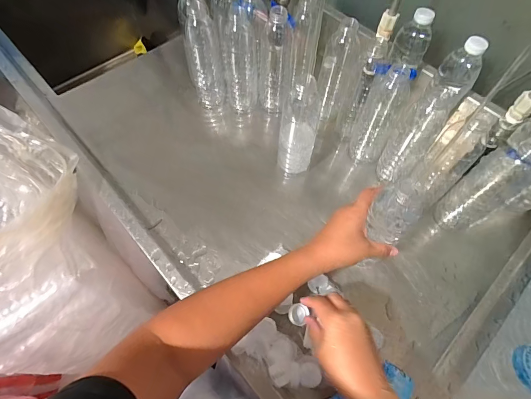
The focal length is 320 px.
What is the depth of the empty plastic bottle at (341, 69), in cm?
60.3
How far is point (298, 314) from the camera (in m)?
0.479
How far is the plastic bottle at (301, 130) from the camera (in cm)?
54.3
